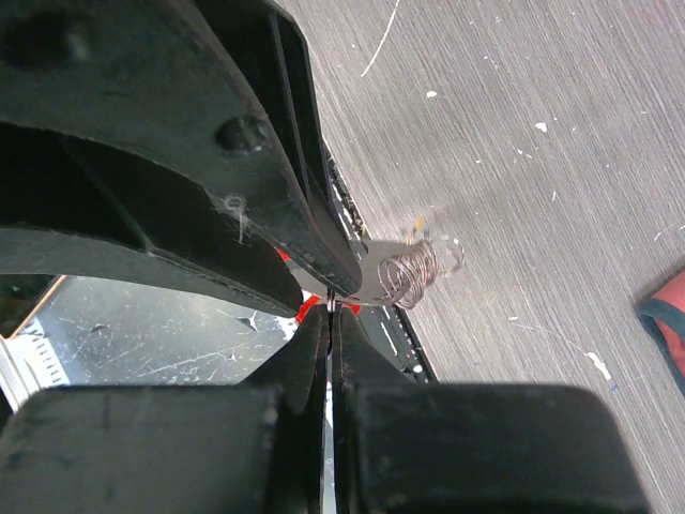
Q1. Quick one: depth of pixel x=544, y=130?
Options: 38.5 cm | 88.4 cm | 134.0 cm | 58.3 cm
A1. 38.5 cm

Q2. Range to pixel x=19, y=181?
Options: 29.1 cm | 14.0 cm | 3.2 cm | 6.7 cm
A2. 6.7 cm

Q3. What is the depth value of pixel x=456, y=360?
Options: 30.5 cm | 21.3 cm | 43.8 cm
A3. 43.8 cm

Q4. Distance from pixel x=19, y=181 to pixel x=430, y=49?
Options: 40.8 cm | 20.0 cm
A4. 40.8 cm

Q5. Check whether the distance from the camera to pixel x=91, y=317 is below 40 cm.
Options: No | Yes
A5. No

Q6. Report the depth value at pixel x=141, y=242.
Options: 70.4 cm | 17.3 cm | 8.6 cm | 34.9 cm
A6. 8.6 cm

